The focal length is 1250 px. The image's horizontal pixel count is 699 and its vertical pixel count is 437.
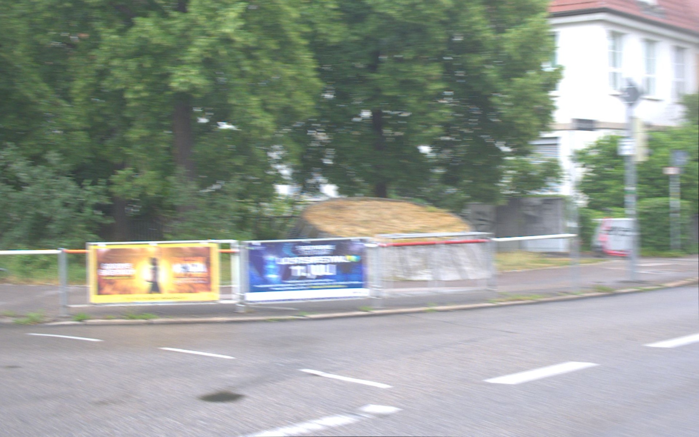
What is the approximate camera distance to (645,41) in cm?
5065

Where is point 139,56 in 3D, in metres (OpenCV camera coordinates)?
(-3.74, -2.81, 22.44)

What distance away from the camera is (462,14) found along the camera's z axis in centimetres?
3030

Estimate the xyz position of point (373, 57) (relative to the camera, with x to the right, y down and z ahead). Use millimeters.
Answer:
(640, -3755, 30160)

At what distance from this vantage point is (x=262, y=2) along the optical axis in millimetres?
24714

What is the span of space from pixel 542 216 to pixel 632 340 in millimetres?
20887

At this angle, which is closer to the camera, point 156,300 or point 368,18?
point 156,300

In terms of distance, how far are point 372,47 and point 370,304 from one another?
13083 millimetres

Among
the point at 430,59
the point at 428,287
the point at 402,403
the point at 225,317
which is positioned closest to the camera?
the point at 402,403

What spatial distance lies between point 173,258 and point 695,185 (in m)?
21.2

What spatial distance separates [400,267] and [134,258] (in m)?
6.43

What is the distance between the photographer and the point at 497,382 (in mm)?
10303

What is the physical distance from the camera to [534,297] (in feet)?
64.5

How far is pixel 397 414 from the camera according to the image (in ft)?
29.2

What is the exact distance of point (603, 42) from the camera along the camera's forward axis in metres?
47.8

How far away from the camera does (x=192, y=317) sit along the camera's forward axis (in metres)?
17.8

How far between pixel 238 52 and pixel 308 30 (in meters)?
6.31

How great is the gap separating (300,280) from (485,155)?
13.9 m

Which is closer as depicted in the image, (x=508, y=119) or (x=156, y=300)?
(x=156, y=300)

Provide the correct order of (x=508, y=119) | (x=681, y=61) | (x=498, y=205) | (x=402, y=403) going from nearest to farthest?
(x=402, y=403)
(x=508, y=119)
(x=498, y=205)
(x=681, y=61)

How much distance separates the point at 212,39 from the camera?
2201cm

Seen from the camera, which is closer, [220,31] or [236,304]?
[236,304]

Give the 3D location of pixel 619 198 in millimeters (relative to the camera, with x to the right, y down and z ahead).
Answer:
(7946, -462, 36405)
